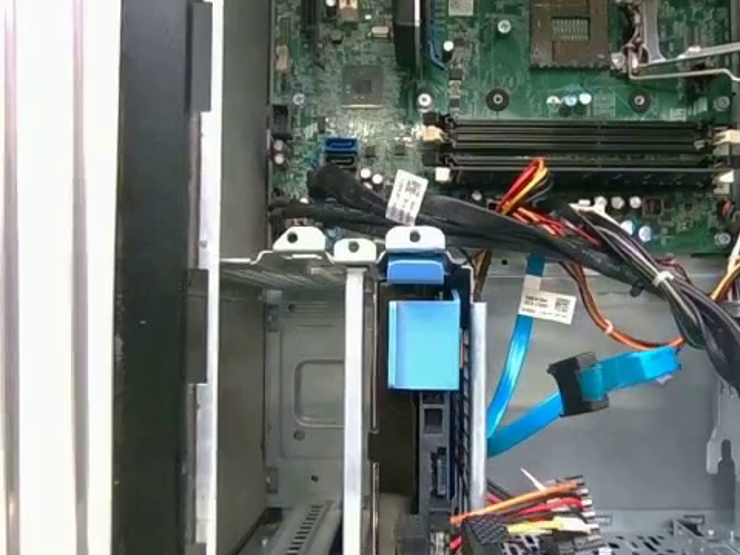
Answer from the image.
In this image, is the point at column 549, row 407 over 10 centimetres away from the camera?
yes

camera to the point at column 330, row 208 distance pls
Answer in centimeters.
27.3 centimetres

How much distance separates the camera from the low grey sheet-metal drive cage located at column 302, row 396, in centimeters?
33.6 centimetres

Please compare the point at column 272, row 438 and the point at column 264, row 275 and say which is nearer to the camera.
the point at column 264, row 275

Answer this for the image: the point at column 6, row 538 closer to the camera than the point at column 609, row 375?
no

